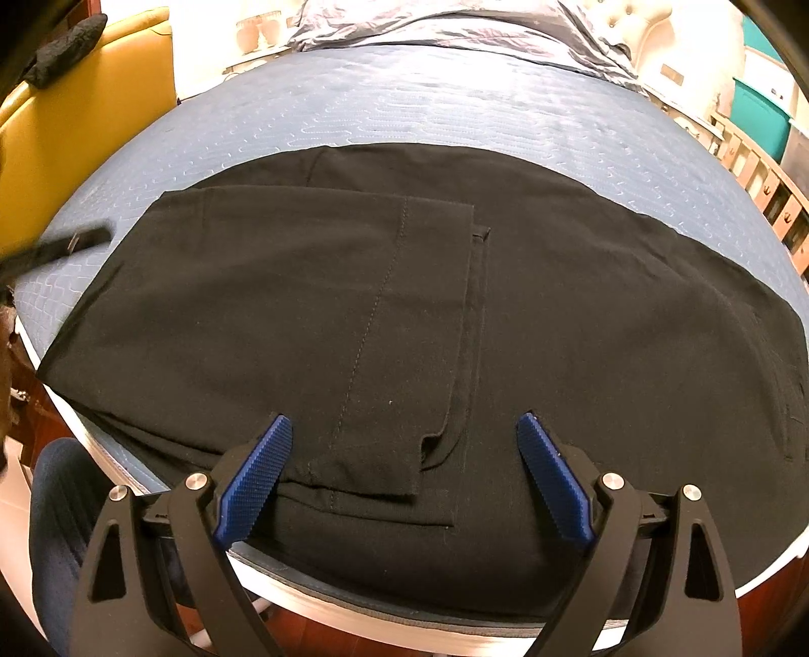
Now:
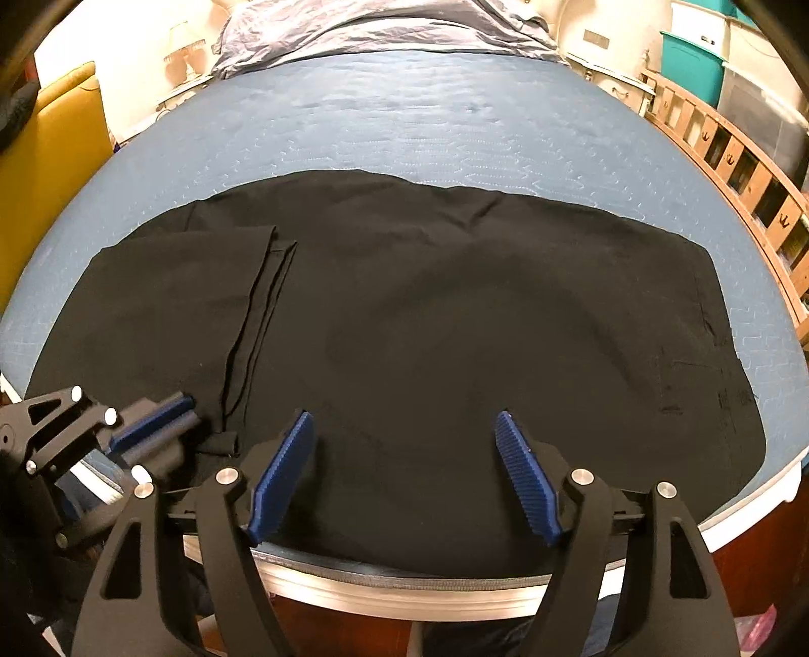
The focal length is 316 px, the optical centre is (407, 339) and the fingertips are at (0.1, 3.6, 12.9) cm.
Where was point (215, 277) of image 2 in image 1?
[387, 256]
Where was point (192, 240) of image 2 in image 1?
[337, 200]
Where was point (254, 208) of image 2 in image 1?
[421, 176]
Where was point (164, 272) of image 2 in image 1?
[289, 235]
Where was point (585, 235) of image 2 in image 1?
[738, 291]
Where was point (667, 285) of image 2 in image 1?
[783, 348]
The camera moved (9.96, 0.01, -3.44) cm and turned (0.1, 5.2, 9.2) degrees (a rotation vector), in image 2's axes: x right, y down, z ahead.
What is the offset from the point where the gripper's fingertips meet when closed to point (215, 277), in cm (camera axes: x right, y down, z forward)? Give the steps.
In image 1: (387, 256)
Lens distortion: too large to triangulate
Depth by eye ≈ 17.8 cm
Right of the camera ≈ -12.7 cm
Down from the camera ≈ -4.1 cm
From the fingertips = (right, down, depth) - fingertips = (-12.7, -4.1, 17.8) - (0.1, 3.6, 12.9) = (-12.8, -7.7, 4.9) cm
Is that point where the fingertips would close? no
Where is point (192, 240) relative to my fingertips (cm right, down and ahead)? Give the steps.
In image 1: (337, 200)
Lens distortion: too large to triangulate
Depth by eye ≈ 19.5 cm
Right of the camera ≈ -16.7 cm
Down from the camera ≈ -7.8 cm
From the fingertips = (right, down, depth) - fingertips = (-16.7, -7.8, 19.5) - (0.1, 3.6, 12.9) = (-16.8, -11.4, 6.6) cm
Is that point where the fingertips would close? no
